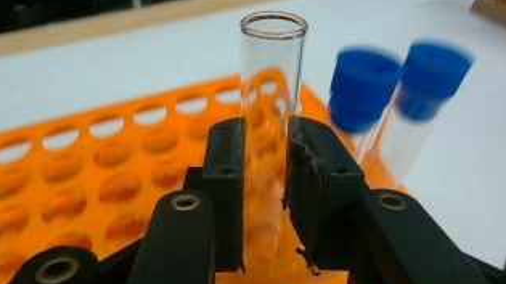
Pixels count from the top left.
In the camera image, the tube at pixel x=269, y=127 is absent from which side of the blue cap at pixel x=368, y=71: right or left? right
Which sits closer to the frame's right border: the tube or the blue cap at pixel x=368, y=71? the blue cap
